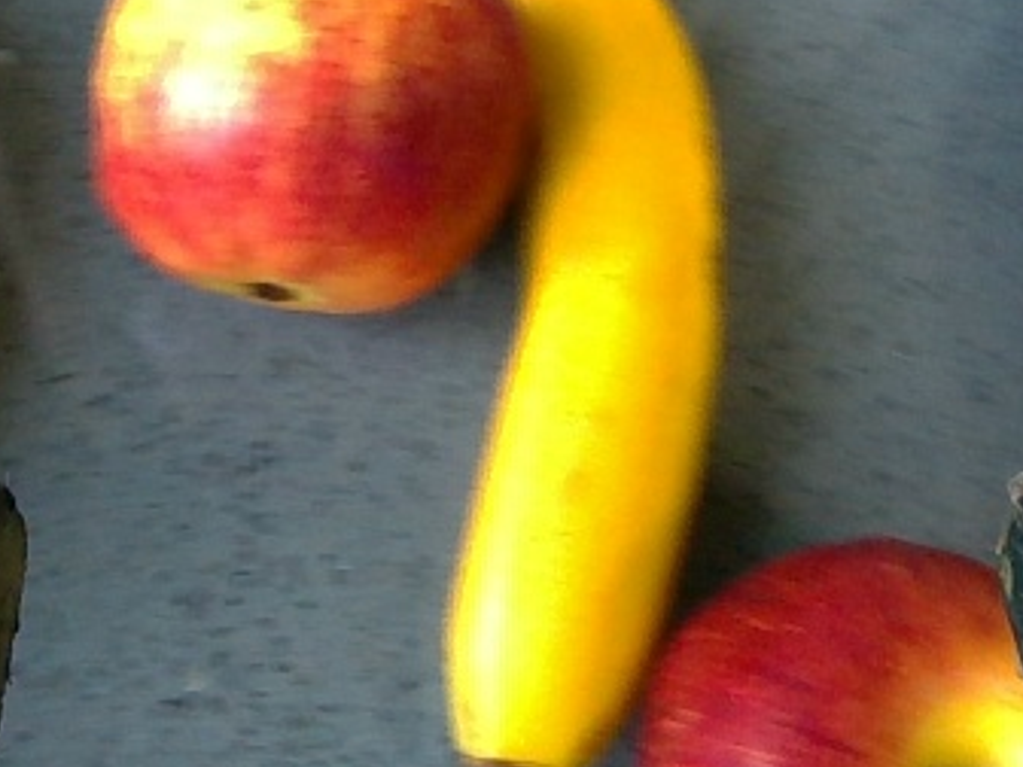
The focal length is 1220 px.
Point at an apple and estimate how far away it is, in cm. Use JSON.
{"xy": [312, 71], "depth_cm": 18.0}
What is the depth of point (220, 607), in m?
0.218
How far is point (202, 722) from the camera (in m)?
0.210
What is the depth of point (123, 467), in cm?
22.5
